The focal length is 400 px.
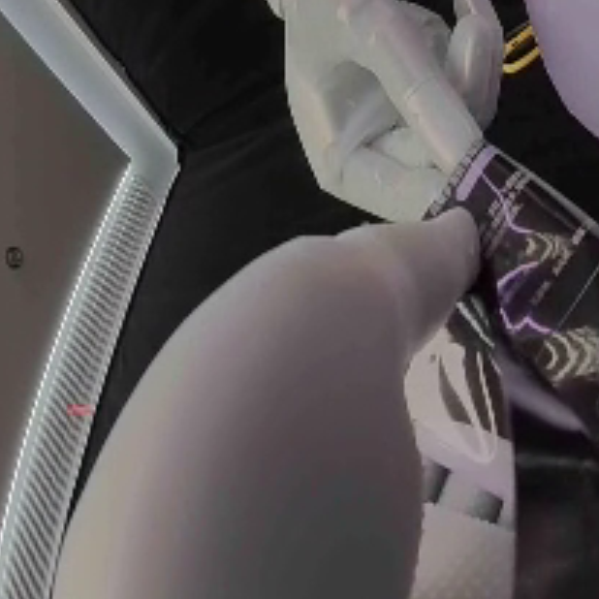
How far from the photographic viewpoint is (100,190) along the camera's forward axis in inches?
56.08

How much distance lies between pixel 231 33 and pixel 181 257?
68.8 cm

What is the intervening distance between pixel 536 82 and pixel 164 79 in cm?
139.6

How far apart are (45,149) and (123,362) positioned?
68.7 cm

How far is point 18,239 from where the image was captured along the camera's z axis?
1.17 meters

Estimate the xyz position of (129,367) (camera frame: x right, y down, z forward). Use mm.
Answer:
(-601, 188, 1316)

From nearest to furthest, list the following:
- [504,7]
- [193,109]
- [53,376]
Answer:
1. [504,7]
2. [53,376]
3. [193,109]

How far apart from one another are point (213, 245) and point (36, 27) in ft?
3.24

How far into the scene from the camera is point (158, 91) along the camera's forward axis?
1574 mm

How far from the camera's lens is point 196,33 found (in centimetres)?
135.4

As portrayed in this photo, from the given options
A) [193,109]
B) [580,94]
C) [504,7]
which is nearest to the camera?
[580,94]

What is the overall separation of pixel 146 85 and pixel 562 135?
157.0cm

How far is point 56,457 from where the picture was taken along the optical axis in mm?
1197

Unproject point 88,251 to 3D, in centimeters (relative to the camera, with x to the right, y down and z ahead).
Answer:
(-79.5, -14.6, 137.5)

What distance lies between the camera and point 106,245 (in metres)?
1.42

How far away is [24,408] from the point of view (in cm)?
114.3

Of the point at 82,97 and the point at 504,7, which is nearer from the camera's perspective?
the point at 504,7

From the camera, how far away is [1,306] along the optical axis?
1.11m

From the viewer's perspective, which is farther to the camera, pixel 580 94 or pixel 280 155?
pixel 280 155

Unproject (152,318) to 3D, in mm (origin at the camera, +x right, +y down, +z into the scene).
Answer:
(-521, 51, 1349)

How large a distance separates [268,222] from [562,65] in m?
1.03

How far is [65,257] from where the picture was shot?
4.271ft

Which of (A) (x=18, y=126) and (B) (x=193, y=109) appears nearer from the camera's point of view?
(A) (x=18, y=126)
